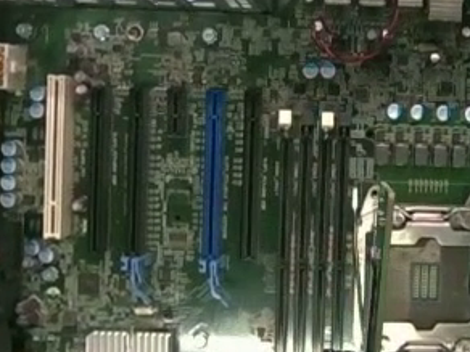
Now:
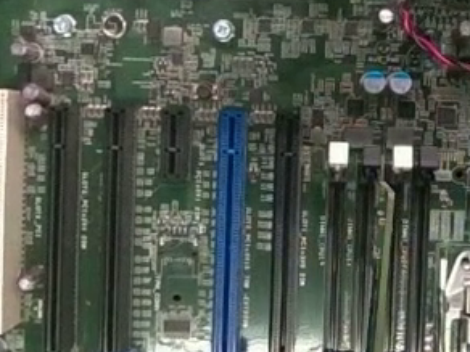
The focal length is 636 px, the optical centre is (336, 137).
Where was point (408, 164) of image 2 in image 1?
[330, 124]
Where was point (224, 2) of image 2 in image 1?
[210, 16]
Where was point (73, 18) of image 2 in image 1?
[107, 27]
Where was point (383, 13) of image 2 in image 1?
[317, 24]
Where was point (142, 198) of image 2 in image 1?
[154, 150]
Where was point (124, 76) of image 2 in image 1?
[142, 67]
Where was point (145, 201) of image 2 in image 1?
[156, 152]
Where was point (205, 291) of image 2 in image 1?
[197, 213]
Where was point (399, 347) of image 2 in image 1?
[329, 251]
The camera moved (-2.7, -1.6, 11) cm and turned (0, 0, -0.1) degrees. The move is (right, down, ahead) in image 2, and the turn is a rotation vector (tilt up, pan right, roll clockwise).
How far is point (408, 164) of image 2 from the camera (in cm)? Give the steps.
Match in image 1: (330, 124)
Lens distortion: small
With the camera's turn undone = (330, 124) rotated by (0, 0, 0.1) degrees = (330, 124)
Shift in x = 330 - 408 = -78 px
Pixels from centre = 330 - 336 = -6 px
Depth = (focal length * move right - pixels from centre * move ahead) / shift = (636 * (-2.7) - (-6) * 11) / (-78) = (-1717.2 - (-66)) / (-78) = -1651.2 / (-78) = 21.2 cm
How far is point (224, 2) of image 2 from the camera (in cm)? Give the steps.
Match in image 1: (210, 16)
Lens distortion: small
With the camera's turn undone = (210, 16) rotated by (0, 0, 0.1) degrees = (210, 16)
Shift in x = 210 - 224 = -14 px
Pixels from centre = 210 - 336 = -126 px
Depth = (focal length * move right - pixels from centre * move ahead) / shift = (636 * (-2.7) - (-126) * 11) / (-14) = (-1717.2 - (-1386)) / (-14) = -331.2 / (-14) = 23.7 cm
